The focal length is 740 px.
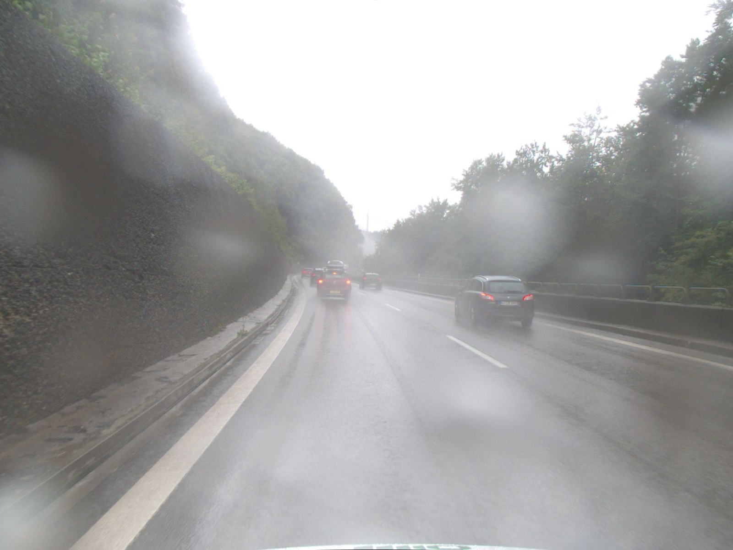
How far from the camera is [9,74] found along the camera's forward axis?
7.83 m

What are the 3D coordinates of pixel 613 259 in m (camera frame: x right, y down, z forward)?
(19.36, -1.14, 57.85)

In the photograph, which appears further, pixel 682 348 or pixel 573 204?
pixel 573 204

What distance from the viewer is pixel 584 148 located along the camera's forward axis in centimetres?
5488

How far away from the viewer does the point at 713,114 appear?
120ft

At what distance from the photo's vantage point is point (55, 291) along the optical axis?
7688 mm

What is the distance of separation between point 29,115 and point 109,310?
2.41m

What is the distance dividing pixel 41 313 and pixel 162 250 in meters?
5.86

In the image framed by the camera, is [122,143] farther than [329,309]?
No

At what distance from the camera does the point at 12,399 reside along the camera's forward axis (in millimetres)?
6334

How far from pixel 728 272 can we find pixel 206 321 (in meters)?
20.8

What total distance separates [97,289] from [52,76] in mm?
2727

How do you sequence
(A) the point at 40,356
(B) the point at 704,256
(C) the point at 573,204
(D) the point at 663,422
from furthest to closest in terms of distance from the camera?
(C) the point at 573,204
(B) the point at 704,256
(D) the point at 663,422
(A) the point at 40,356

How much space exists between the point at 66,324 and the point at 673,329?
49.2ft

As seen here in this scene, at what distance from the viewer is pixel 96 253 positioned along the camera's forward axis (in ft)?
30.6

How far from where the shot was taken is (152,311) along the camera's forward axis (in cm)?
1116

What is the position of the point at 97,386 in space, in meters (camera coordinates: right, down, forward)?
(-2.93, 1.16, 8.12)

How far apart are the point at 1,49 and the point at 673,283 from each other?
29424 mm

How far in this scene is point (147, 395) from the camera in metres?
8.35

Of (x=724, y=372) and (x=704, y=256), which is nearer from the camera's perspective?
(x=724, y=372)

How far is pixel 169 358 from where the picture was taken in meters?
11.5

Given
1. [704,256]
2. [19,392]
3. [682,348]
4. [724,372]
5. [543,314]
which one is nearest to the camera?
[19,392]

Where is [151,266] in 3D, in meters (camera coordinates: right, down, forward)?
(-3.45, -0.14, 11.94)
